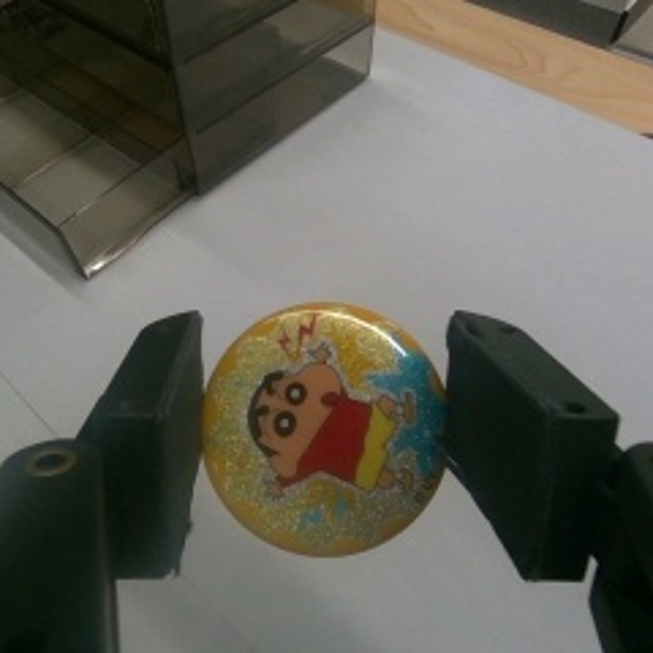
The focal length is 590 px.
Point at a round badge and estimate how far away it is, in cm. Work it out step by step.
Pixel: (325, 401)
Edge pixels: (323, 306), (323, 553)
Size in pixels = 553 - 306 = 247 px
Actual size ≈ 3.6 cm
Depth = focal length * actual size / size in pixels = 590 * 3.6 / 247 = 8.6 cm
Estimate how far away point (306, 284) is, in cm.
25.1
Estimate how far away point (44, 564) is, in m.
0.052
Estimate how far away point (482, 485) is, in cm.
8.3
